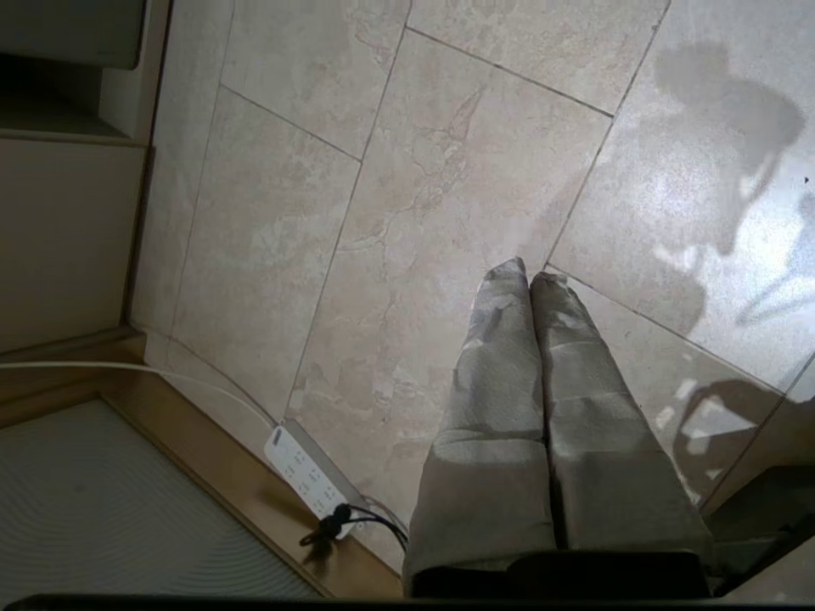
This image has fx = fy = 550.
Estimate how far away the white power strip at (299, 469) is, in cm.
106.6
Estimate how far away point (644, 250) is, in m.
0.701
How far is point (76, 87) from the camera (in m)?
1.145
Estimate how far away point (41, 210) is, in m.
1.010
